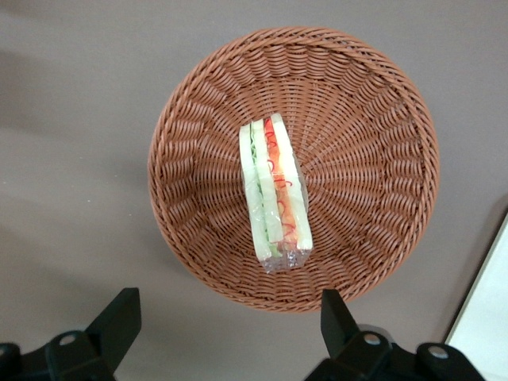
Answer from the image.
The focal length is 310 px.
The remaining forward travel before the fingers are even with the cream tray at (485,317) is 21 cm.
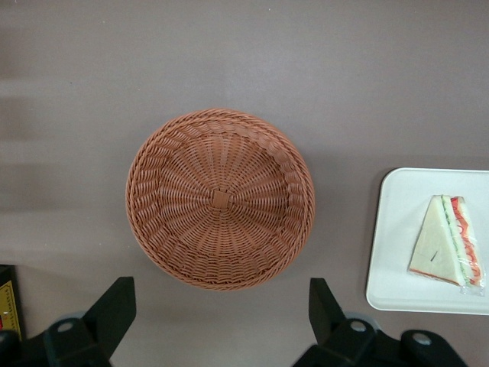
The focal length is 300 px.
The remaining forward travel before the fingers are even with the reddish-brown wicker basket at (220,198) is 33 cm.
